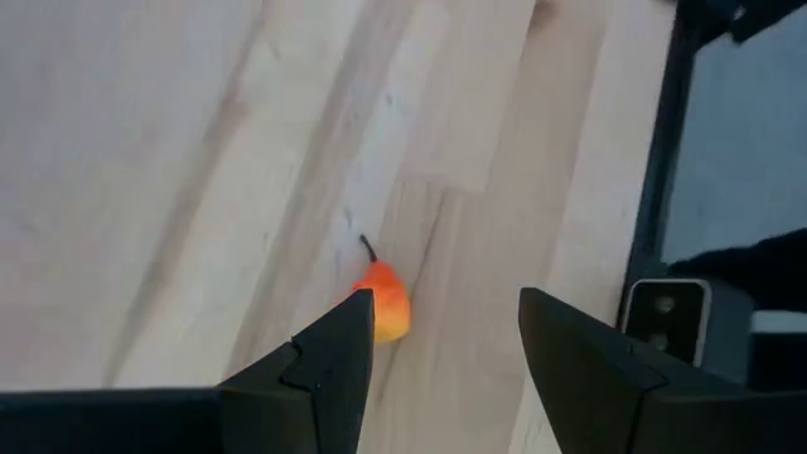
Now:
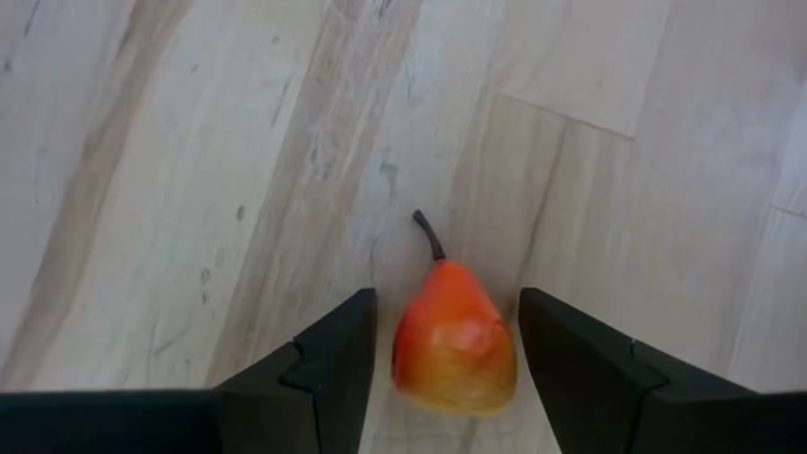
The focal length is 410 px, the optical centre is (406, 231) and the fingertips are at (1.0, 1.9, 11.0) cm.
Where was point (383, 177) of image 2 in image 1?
[344, 216]
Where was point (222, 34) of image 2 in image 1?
[260, 139]
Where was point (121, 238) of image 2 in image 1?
[197, 252]
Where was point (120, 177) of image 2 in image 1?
[198, 219]
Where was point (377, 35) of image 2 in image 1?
[344, 140]
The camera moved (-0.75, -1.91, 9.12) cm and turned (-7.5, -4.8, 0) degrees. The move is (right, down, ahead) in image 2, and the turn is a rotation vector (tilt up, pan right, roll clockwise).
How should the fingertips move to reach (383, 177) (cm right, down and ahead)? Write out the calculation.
Match in image 1: (344, 216)
Lens distortion: small
Corrected for the turn = (344, 216) rotated by (7.5, 4.8, 0) degrees = (378, 162)
Disparity in y = 162 - 177 = -15 px
Pixels from centre = 162 - 231 = -69 px
Depth = (focal length × move down - pixels from centre × move ahead) / disparity = (410 × (-1.91) - (-69) × 9.12) / (-15) = (-783.1 - (-629.28)) / (-15) = -153.82 / (-15) = 10.3 cm
Right of the camera = (x - centre x) × depth / focal length = (383 - 406) × 10.3 / 410 = -0.6 cm
Down from the camera = (y - centre y) × depth / focal length = (177 - 231) × 10.3 / 410 = -1.4 cm
Offset = (right, down, depth) - fingertips = (-0.6, -1.4, 10.3) - (1.0, 1.9, 11.0) = (-1.6, -3.3, -0.7) cm
Between the fingers? no
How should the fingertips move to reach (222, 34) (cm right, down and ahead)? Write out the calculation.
Match in image 1: (260, 139)
Lens distortion: small
Corrected for the turn = (260, 139) rotated by (7.5, 4.8, 0) degrees = (293, 84)
Disparity in x = 293 - 222 = 71 px
Pixels from centre = 293 - 406 = -113 px
Depth = (focal length × move right - pixels from centre × move ahead) / disparity = (410 × (-0.75) - (-113) × 9.12) / 71 = (-307.5 - (-1030.56)) / 71 = 723.06 / 71 = 10.2 cm
Right of the camera = (x - centre x) × depth / focal length = (222 - 406) × 10.2 / 410 = -4.6 cm
Down from the camera = (y - centre y) × depth / focal length = (34 - 231) × 10.2 / 410 = -4.9 cm
Offset = (right, down, depth) - fingertips = (-4.6, -4.9, 10.2) - (1.0, 1.9, 11.0) = (-5.6, -6.8, -0.8) cm
Between the fingers? no
